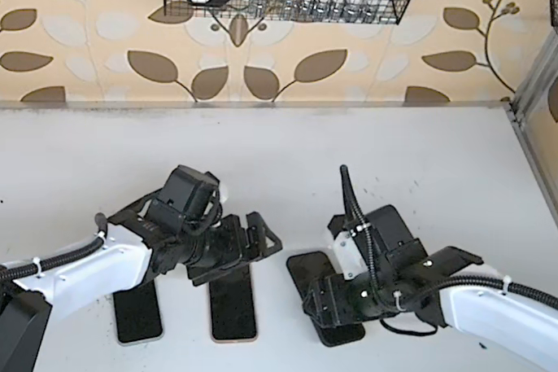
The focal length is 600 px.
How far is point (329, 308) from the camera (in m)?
0.788
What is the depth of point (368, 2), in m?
0.882
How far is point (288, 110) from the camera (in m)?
1.228
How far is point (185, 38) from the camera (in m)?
1.135
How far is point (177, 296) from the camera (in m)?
0.952
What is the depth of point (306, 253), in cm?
94.1
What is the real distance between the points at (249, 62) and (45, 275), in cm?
75.7
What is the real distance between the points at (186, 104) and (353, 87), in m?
0.345
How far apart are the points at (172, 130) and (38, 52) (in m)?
0.303
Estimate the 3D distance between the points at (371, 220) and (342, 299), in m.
0.144
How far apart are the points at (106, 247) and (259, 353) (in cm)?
40.1
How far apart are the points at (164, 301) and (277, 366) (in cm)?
20.2
